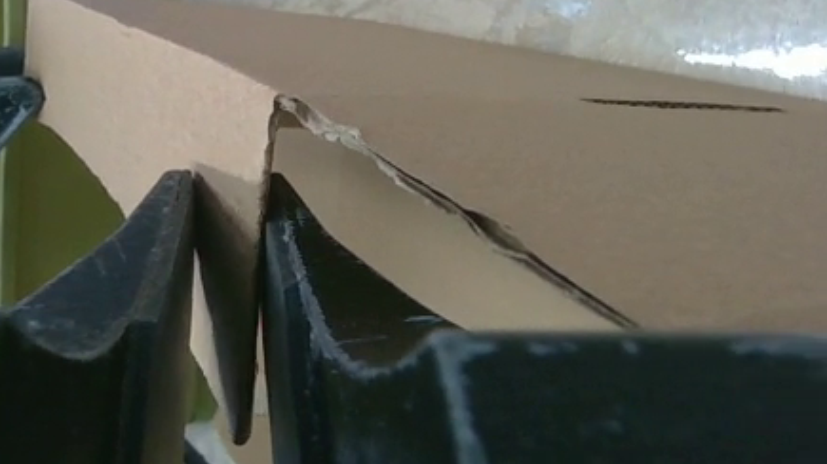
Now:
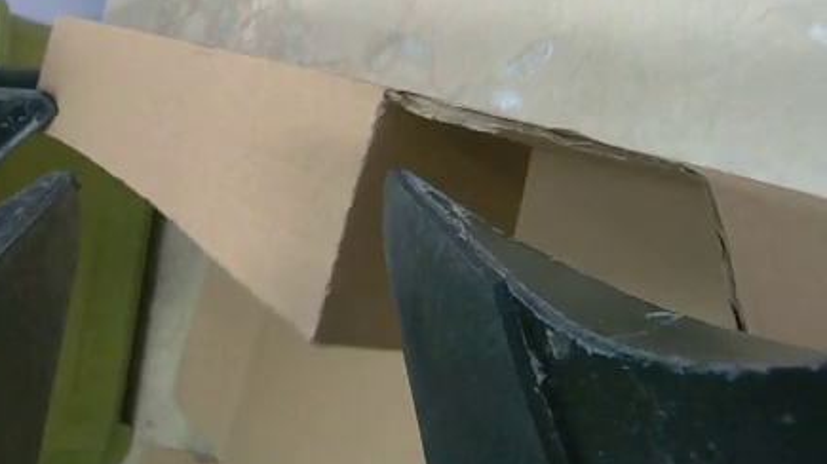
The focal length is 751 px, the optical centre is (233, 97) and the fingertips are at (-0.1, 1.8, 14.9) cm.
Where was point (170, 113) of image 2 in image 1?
[117, 105]
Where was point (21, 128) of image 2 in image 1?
[10, 120]
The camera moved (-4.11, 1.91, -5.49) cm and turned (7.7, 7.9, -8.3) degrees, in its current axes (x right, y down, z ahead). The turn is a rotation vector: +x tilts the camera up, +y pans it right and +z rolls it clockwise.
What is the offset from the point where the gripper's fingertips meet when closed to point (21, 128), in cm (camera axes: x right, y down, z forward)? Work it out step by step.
Match in image 1: (10, 120)
Lens distortion: small
With the camera's turn undone = (10, 120) rotated by (-7.7, -7.9, 8.3) degrees = (-120, 183)
Parallax in x = -120 - 21 = -141 px
Pixels from centre = -120 - 233 = -353 px
Depth = (focal length * move right - pixels from centre * move ahead) / parallax = (751 * (-4.11) - (-353) * (-5.49)) / (-141) = (-3086.61 - 1937.97) / (-141) = -5024.58 / (-141) = 35.6 cm
Right of the camera = (x - centre x) * depth / focal length = (21 - 233) * 35.6 / 751 = -10.0 cm
Down from the camera = (y - centre y) * depth / focal length = (128 - 97) * 35.6 / 751 = 1.5 cm
Offset = (right, down, depth) - fingertips = (-10.0, 1.5, 35.6) - (-0.1, 1.8, 14.9) = (-9.9, -0.3, 20.7) cm
Between the fingers? no
